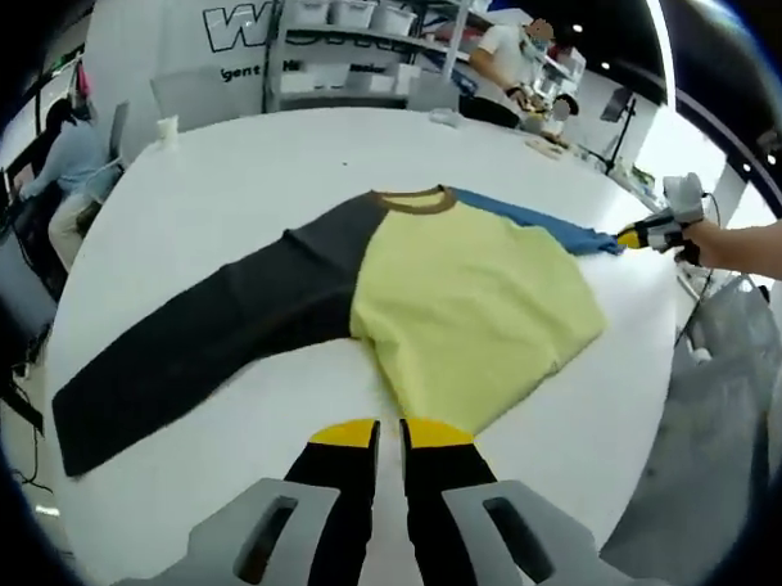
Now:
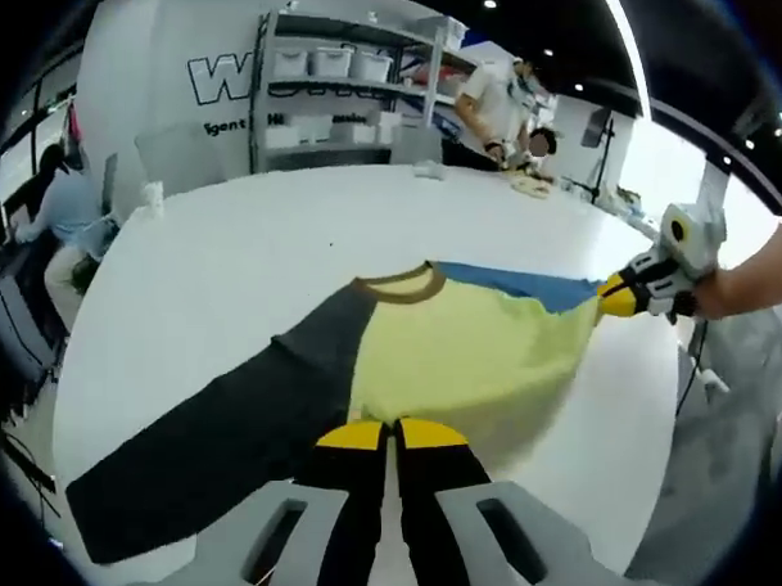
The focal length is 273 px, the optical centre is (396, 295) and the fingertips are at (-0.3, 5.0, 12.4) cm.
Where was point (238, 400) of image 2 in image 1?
[245, 282]
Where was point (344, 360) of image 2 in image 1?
[352, 253]
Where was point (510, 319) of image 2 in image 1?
[518, 241]
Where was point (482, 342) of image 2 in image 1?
[490, 254]
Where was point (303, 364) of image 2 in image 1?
[313, 253]
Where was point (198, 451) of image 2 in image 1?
[197, 332]
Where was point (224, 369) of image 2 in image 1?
[233, 258]
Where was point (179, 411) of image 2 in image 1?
[183, 297]
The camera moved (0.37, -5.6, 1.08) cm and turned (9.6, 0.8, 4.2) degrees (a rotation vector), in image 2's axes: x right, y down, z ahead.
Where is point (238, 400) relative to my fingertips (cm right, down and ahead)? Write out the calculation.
In image 1: (245, 282)
Lens distortion: too large to triangulate
Depth by eye ≈ 19.5 cm
Right of the camera ≈ -13.8 cm
Down from the camera ≈ 9.1 cm
Offset = (right, down, depth) - fingertips = (-13.8, 9.1, 19.5) - (-0.3, 5.0, 12.4) = (-13.5, 4.1, 7.1) cm
Between the fingers? no
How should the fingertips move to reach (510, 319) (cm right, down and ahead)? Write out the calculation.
In image 1: (518, 241)
Lens distortion: too large to triangulate
Depth by eye ≈ 33.3 cm
Right of the camera ≈ 14.8 cm
Down from the camera ≈ 3.1 cm
Offset = (right, down, depth) - fingertips = (14.8, 3.1, 33.3) - (-0.3, 5.0, 12.4) = (15.1, -1.9, 20.9) cm
Between the fingers? no
